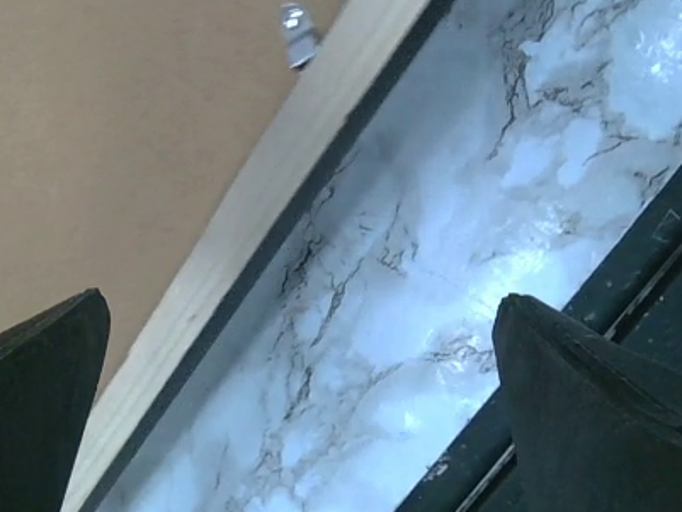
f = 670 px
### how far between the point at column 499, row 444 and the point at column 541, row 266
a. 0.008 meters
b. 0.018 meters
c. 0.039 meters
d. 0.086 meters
d. 0.086 meters

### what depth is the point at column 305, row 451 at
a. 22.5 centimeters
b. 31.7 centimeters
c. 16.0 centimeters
b. 31.7 centimeters

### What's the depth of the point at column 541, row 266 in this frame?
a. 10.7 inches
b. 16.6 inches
a. 10.7 inches

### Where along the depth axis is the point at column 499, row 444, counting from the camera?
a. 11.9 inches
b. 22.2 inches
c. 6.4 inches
a. 11.9 inches

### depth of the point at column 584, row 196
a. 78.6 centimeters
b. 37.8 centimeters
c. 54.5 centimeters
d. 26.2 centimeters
d. 26.2 centimeters

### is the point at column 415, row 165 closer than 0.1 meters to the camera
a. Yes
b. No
b. No

